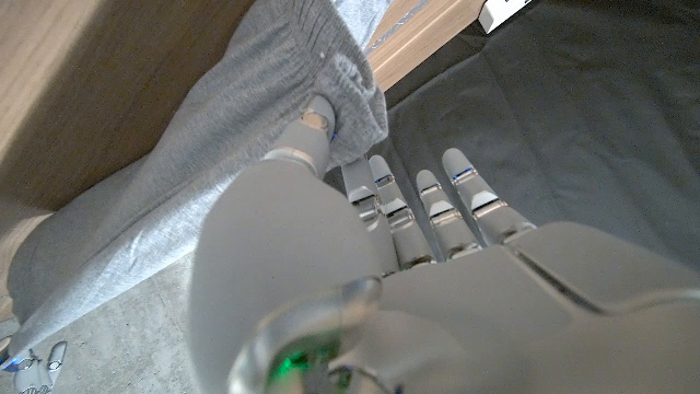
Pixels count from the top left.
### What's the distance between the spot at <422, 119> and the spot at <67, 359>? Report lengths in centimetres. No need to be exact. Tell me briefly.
About 116 cm apart.

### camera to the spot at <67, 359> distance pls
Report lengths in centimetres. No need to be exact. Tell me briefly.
The depth is 67 cm.

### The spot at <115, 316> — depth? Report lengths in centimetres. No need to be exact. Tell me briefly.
I'd say 80 cm.

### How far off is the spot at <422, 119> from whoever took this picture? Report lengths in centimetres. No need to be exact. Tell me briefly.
The spot at <422, 119> sits about 69 cm away.

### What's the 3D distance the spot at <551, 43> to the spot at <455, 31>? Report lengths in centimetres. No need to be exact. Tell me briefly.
About 22 cm.

